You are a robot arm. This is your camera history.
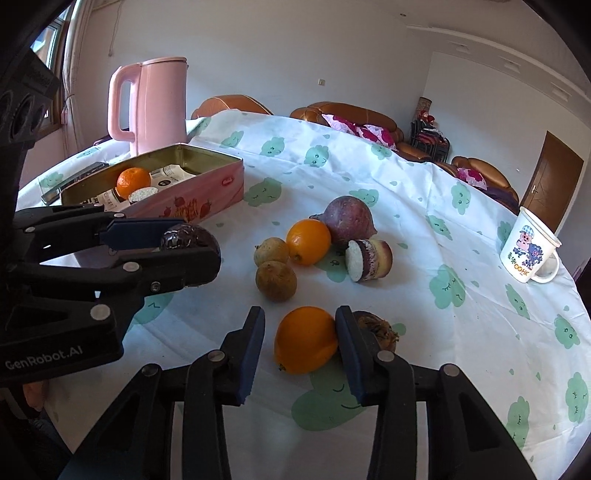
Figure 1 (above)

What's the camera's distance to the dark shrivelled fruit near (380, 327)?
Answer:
4.8 inches
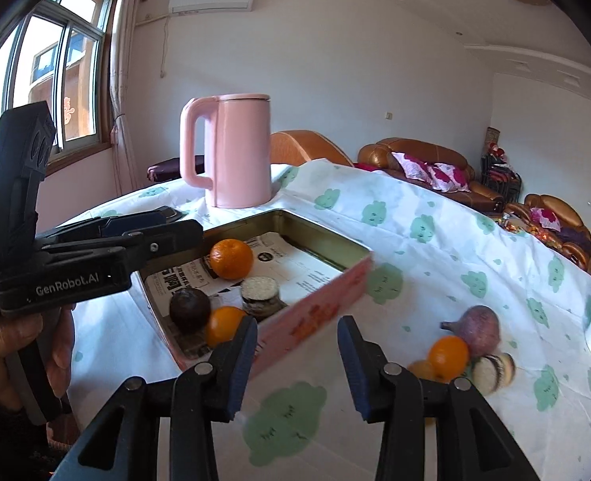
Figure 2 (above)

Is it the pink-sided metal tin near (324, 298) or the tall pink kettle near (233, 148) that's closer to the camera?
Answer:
The pink-sided metal tin
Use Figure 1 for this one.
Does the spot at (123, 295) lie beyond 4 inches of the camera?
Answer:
No
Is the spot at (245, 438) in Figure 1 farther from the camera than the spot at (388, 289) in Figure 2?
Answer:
No
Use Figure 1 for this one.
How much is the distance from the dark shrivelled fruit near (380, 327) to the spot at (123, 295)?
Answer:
5.1 inches
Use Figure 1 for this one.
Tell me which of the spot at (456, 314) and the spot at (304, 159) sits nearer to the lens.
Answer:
The spot at (456, 314)
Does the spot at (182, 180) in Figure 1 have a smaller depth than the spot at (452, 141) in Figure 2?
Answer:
Yes
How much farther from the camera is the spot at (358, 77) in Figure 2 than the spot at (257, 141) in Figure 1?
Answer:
71.6 inches
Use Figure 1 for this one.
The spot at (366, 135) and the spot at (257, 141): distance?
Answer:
99.4 inches
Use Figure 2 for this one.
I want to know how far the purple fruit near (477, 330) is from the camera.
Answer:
5.8 inches
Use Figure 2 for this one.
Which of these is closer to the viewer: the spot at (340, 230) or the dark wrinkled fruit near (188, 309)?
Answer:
The dark wrinkled fruit near (188, 309)
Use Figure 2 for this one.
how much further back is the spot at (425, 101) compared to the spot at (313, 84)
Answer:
15.8 inches
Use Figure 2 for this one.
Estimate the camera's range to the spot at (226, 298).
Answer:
8.9 inches
